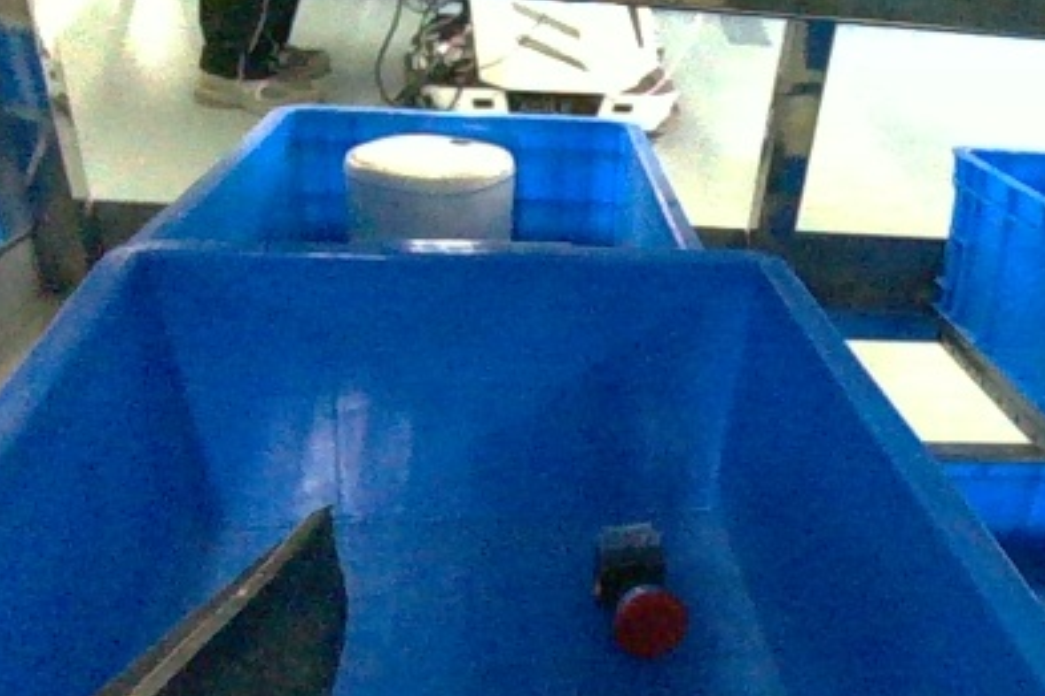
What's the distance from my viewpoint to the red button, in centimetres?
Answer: 53.4 cm.
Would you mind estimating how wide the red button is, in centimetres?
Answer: 3.7 cm.
